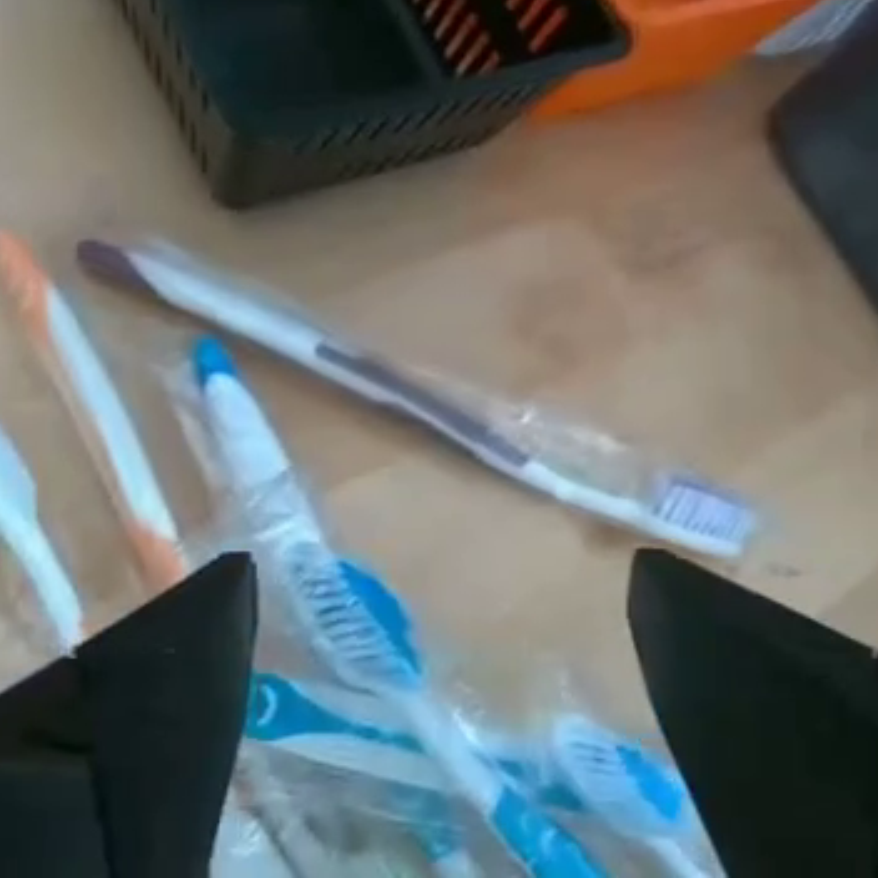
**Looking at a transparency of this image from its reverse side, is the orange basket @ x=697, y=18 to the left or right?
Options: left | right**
left

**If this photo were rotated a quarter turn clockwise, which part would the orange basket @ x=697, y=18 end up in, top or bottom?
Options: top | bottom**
bottom

